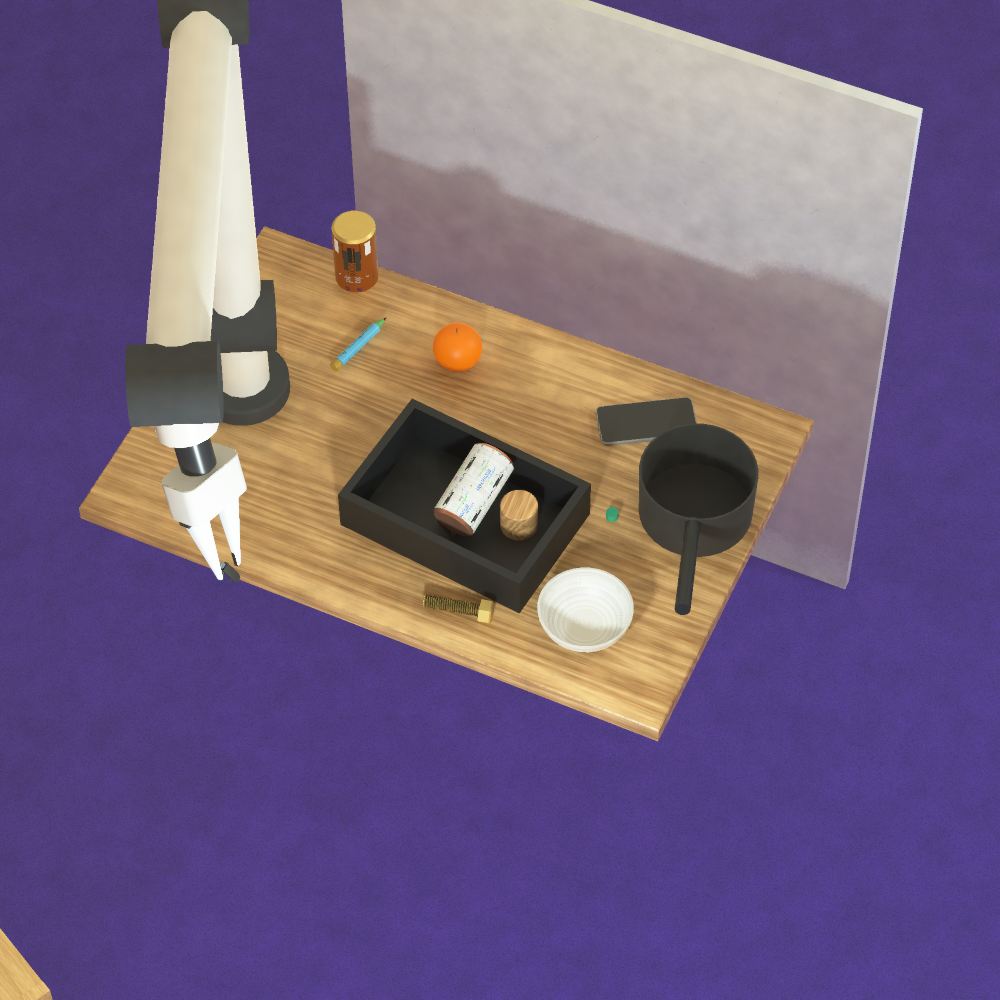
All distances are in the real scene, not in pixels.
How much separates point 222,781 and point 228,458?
1395 mm

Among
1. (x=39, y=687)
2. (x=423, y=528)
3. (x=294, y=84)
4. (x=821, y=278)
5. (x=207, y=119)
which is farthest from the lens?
(x=294, y=84)

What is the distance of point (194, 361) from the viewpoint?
147.67 inches

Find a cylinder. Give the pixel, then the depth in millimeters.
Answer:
(519, 515), 4344 millimeters

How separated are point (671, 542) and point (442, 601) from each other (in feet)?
1.115

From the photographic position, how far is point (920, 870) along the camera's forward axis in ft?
16.582

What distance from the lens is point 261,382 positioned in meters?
4.488

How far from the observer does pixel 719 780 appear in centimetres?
515.6

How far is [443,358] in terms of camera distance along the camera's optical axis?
178.10 inches

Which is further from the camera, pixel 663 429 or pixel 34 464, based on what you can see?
pixel 34 464

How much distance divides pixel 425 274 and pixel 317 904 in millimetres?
1077

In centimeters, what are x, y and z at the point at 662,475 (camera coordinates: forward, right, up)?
(444.6, 23.7, 3.6)

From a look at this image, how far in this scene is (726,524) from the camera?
4314 mm

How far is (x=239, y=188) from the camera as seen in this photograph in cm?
419.5

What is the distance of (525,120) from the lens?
15.644ft

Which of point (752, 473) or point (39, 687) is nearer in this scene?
point (752, 473)

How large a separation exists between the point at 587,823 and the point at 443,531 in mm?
901

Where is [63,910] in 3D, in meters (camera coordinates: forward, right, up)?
(5.020, -0.717, -0.675)

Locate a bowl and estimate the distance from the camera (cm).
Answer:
[585, 609], 431.2 cm
